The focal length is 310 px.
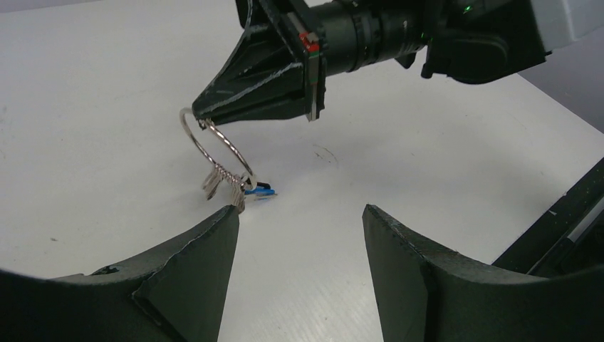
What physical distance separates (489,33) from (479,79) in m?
0.04

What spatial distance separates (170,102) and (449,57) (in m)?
0.36

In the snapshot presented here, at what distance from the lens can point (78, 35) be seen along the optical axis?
48.2 centimetres

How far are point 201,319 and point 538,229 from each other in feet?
1.52

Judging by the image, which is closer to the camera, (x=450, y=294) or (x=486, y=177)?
(x=450, y=294)

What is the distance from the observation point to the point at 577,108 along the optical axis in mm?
611

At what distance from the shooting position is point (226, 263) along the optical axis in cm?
12.6

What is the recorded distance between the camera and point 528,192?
1.442ft

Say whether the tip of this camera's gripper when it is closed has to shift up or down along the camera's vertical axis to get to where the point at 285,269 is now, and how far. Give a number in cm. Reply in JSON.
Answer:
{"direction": "down", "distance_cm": 8.0}

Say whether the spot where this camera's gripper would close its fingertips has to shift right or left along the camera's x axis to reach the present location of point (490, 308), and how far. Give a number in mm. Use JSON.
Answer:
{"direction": "right", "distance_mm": 32}

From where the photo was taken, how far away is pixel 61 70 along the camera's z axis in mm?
434

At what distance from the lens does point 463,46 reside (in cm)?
22.9

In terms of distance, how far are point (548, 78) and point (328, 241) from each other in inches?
24.33

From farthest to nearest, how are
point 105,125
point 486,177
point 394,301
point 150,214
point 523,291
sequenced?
1. point 486,177
2. point 105,125
3. point 150,214
4. point 394,301
5. point 523,291

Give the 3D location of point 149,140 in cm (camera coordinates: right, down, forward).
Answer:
(-19.8, -4.2, 38.8)

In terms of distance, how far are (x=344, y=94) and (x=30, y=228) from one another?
0.43 m

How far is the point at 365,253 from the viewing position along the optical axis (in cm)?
34.5

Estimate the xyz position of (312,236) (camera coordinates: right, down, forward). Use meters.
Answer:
(0.007, 0.070, 0.347)

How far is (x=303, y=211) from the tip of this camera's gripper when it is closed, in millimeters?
216

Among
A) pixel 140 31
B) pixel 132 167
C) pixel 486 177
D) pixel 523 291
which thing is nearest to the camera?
pixel 523 291

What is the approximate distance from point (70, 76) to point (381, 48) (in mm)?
434

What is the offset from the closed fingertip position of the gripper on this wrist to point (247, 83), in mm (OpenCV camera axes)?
(-41, -84, 74)

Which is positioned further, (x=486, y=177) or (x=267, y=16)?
(x=486, y=177)

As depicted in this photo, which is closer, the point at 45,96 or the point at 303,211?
the point at 303,211

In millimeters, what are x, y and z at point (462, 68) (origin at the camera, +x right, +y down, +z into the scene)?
(125, -84, 244)

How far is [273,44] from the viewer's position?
0.24 metres

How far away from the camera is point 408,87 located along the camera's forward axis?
53.7 centimetres
